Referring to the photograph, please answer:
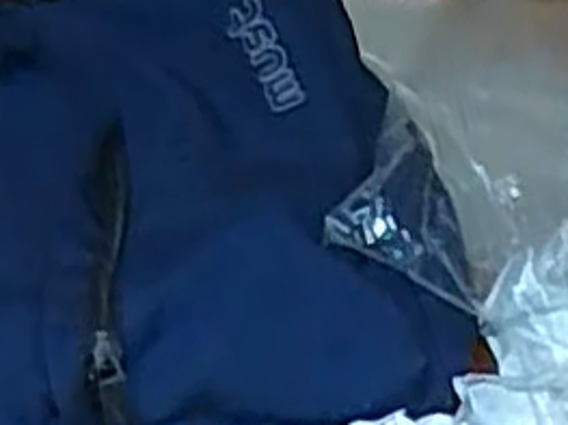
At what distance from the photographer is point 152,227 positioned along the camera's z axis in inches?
24.38

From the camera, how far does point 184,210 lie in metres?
0.619

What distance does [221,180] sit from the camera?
627mm

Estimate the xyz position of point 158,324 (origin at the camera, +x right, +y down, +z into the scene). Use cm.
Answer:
(-5.0, 4.5, 51.8)

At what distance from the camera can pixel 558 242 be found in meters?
0.604

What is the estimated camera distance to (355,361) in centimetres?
55.6

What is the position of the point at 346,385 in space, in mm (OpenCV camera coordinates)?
(26, 73, 554)

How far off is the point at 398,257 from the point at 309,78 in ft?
0.494

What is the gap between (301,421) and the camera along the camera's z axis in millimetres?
554

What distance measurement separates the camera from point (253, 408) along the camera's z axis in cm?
54.6

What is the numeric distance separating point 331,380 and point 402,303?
0.152 ft

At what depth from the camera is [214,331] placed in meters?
0.536

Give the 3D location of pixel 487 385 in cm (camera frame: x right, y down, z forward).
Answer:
(9.0, 7.8, 59.6)

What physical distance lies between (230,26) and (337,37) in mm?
58

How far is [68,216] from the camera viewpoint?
2.051ft

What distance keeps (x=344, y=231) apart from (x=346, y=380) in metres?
0.064
